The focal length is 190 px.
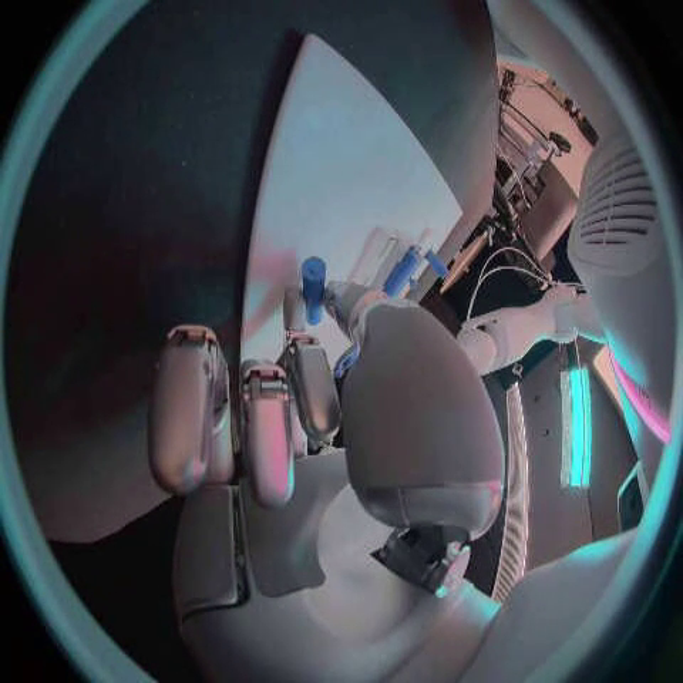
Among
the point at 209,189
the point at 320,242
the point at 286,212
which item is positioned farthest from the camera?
the point at 320,242

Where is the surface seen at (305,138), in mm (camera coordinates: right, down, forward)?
(-14, -71, 66)

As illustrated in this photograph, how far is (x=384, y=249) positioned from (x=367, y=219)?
0.03m

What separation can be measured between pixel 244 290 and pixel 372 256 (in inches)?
4.45

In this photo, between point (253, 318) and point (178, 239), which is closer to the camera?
point (178, 239)

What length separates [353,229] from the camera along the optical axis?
0.13 meters

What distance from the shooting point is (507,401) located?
7.021 ft

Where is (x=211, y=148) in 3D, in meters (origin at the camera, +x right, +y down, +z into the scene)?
(-0.045, -0.054, 0.046)

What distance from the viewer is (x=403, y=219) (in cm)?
17.1

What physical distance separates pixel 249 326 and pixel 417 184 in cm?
17.1

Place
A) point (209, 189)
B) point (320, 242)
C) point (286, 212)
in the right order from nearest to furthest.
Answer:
point (209, 189) < point (286, 212) < point (320, 242)

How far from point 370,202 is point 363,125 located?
5.0 centimetres

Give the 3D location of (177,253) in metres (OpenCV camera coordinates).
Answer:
(-0.069, -0.030, 0.062)

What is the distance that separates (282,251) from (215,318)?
0.169 feet

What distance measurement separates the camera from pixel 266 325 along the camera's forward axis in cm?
14.0

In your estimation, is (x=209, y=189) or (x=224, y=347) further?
(x=224, y=347)

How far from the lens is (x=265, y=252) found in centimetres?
9.5

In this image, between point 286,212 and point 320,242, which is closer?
point 286,212

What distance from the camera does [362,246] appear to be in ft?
0.52

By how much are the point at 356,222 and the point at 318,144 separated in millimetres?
63

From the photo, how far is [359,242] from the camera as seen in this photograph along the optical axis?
15.0 centimetres

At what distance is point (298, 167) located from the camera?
0.07 meters

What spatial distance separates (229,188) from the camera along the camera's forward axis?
62 millimetres
